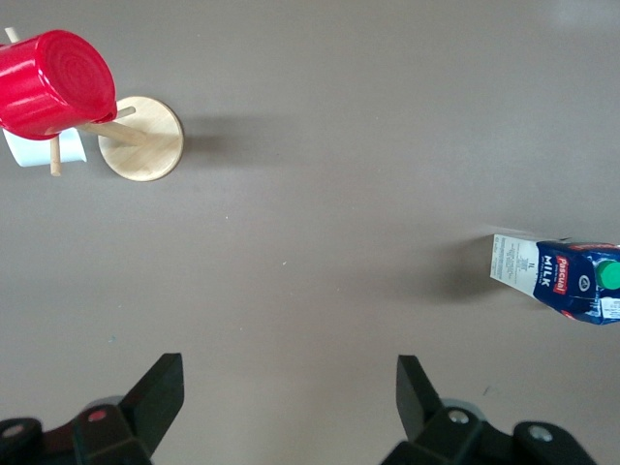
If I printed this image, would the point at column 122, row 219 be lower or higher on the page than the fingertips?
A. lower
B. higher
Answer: B
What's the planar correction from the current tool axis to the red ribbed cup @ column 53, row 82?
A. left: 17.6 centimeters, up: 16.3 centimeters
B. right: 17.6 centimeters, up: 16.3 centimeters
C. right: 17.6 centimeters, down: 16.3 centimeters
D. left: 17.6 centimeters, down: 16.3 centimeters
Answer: A
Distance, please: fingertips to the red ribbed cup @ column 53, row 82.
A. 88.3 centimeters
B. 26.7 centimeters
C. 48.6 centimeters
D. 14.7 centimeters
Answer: B
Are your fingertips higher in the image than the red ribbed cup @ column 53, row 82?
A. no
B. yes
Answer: A
